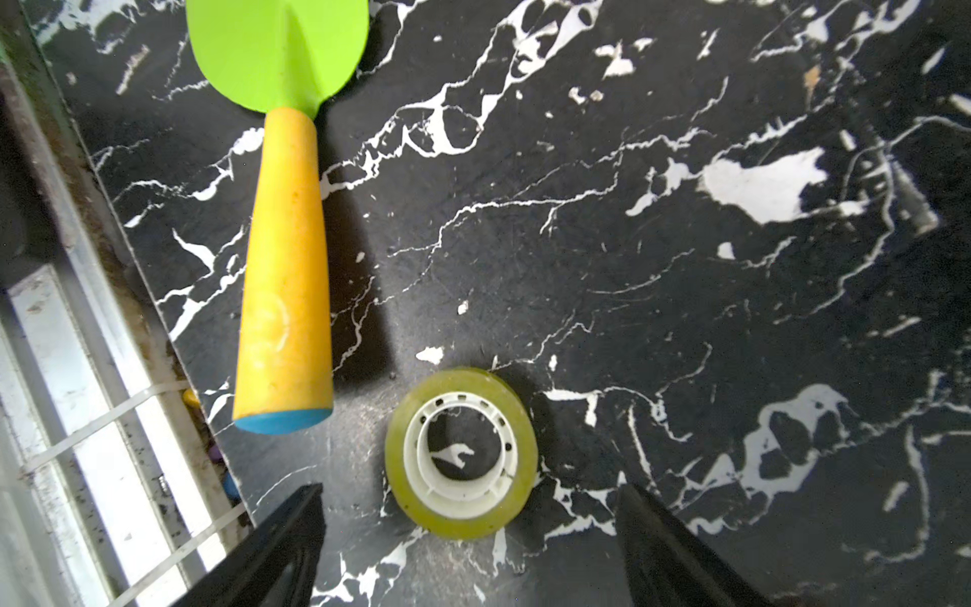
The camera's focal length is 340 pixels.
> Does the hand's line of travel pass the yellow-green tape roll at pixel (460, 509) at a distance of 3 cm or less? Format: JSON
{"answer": true}
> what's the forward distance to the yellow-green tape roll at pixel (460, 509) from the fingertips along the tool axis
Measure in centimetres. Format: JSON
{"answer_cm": 0.7}
